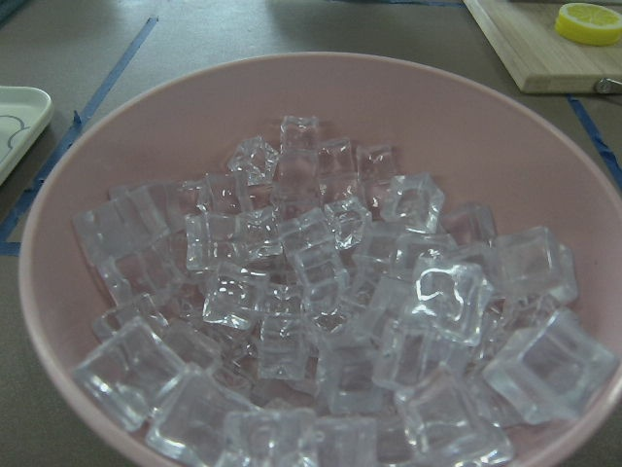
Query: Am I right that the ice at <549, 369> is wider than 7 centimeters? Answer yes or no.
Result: No
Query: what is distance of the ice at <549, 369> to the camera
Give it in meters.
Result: 0.127
